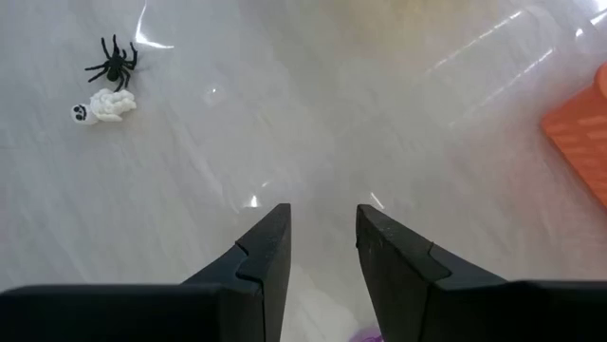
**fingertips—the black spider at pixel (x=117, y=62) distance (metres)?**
0.168m

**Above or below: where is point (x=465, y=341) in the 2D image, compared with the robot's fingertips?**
below

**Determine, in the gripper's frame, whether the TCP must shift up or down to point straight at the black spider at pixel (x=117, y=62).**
up

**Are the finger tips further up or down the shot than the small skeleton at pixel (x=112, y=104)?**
down

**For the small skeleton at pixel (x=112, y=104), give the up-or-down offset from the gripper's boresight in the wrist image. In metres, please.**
0.029m up

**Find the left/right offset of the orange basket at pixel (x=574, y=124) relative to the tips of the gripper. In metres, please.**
0.117m to the right

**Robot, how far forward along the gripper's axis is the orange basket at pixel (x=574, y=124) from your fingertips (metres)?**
0.046m

